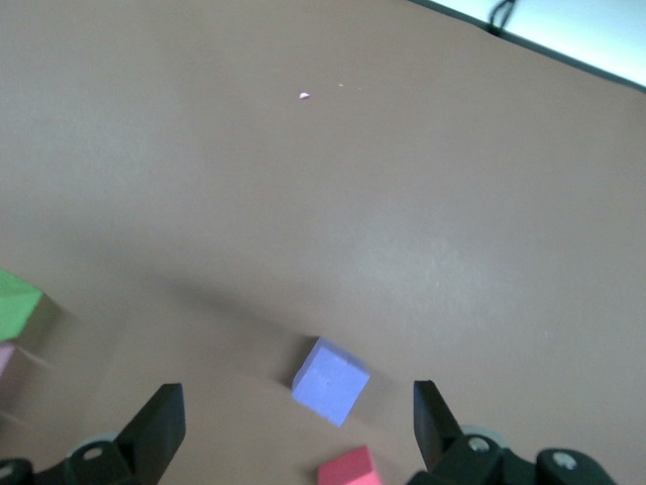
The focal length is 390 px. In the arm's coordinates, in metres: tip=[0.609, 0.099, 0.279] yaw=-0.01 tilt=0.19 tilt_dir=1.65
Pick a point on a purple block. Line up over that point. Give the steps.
Purple block: pixel (331, 380)
Going straight down, the gripper lands at: (318, 314)
Gap right in the picture ≈ 0.014 m
Gap up in the picture ≈ -0.058 m
Picture right, in the arm's axes = (cos(yaw), sin(yaw)) = (cos(-0.01), sin(-0.01)) = (1.000, -0.010)
Picture up, in the arm's axes = (-sin(yaw), cos(yaw)) = (0.010, 1.000)
Move = gap right × picture right + gap up × picture up = 0.014 × (1.000, -0.010) + (-0.058) × (0.010, 1.000) = (0.013, -0.058) m
Target = tip + move = (0.609, 0.099) + (0.013, -0.058) = (0.622, 0.041) m
Distance to move = √(0.013² + (-0.058)²) = 0.059 m
Lined up before moving (within 0.02 m)? 0.059 ≥ 0.02, so no
